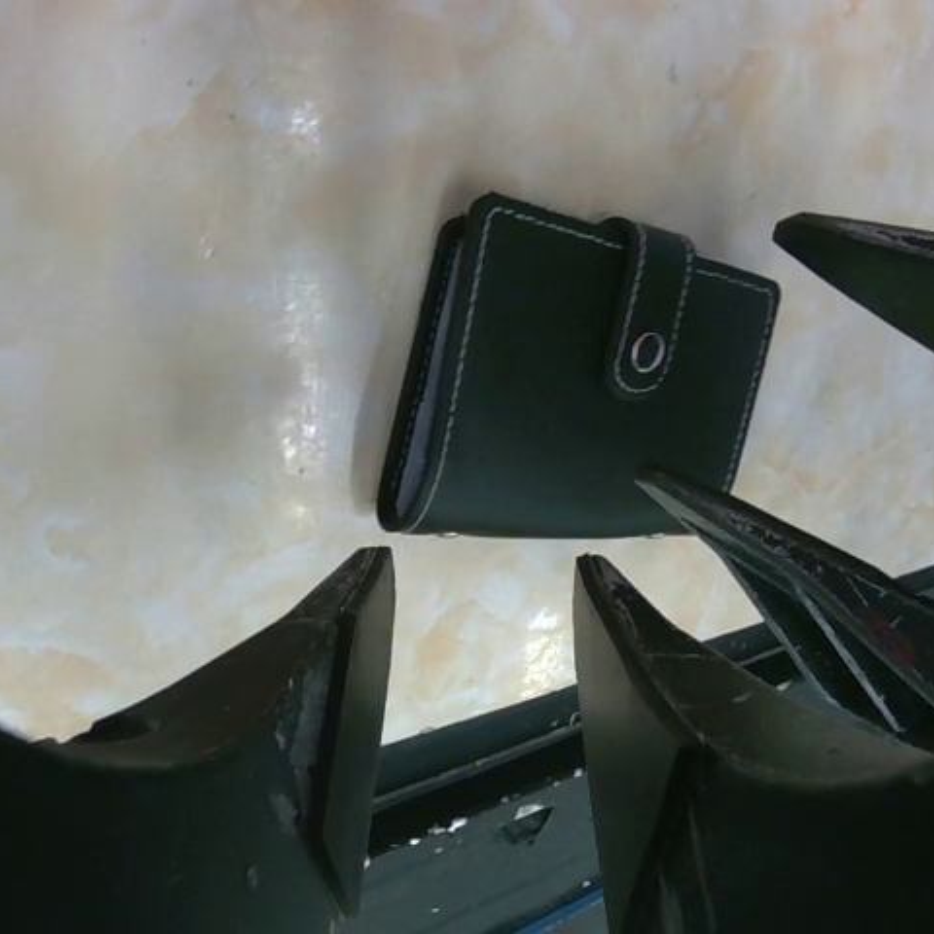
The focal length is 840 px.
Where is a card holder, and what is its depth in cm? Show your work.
Location: (592, 335)
Edge pixels: (544, 535), (619, 219)
Size in pixels = √((619 - 544)² + (535 - 219)²) = 325 px
Real size ≈ 7.7 cm
Distance = focal length × real size / size in pixels = 840 × 7.7 / 325 = 19.9 cm
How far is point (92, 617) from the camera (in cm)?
17.1
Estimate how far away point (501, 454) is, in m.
0.192
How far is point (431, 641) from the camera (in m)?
0.225
